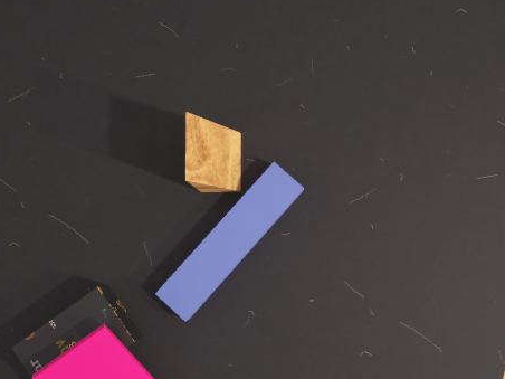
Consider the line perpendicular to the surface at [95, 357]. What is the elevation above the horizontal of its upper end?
63°
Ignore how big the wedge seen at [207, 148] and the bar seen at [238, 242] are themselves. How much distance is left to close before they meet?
5mm
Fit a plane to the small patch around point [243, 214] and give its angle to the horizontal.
0°
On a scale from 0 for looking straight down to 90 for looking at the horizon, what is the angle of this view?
8°
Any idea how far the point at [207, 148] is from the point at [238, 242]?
66mm
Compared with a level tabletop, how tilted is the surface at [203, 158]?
66°
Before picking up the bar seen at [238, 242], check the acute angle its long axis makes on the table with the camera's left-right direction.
48°
